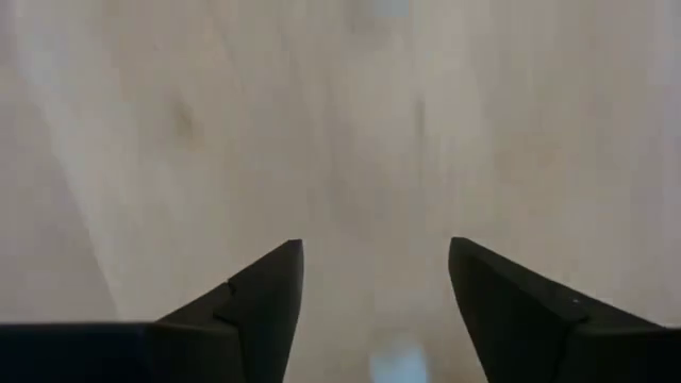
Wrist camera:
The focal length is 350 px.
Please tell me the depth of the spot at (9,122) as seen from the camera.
0.195 m

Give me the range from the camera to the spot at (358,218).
0.203 m

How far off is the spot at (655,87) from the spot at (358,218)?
0.188 m

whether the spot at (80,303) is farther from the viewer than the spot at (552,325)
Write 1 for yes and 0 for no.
1

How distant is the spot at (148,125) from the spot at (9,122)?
0.080 m

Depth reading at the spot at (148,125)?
0.196 m

